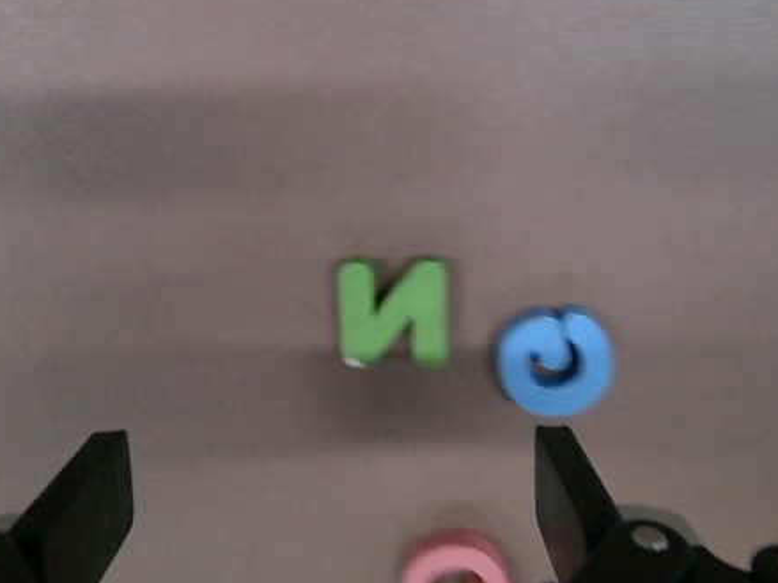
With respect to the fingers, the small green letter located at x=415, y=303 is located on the right.
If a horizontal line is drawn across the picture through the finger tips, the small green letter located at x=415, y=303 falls above it.
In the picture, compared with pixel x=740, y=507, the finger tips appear higher.
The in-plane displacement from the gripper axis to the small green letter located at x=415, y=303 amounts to 21 mm to the right and 25 mm up.
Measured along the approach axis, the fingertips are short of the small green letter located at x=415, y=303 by 29 mm.
